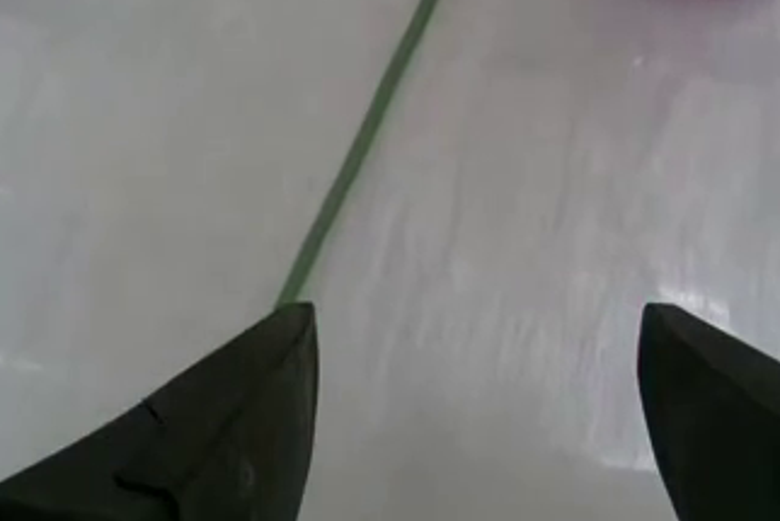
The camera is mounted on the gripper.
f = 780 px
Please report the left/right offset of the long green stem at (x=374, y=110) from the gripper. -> 2.2 cm left
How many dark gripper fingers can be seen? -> There are two dark gripper fingers.
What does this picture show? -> A robot gripper's two dark fingers are over a pale, slightly shiny surface with a long, thin green strand on it and a blurry pinkish patch at the top right.
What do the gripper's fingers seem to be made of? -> Black plastic or rubber
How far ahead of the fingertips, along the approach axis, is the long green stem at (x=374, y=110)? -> Around 13.6 cm
